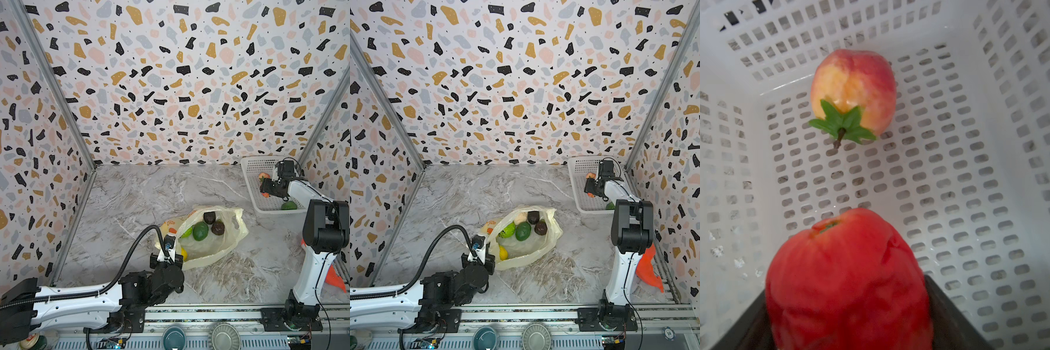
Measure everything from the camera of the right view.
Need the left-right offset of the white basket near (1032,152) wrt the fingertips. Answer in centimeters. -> 12.0 cm to the right
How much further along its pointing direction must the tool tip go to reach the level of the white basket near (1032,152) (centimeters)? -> roughly 5.8 cm
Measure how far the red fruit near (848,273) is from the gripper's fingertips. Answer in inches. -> roughly 1.5 in
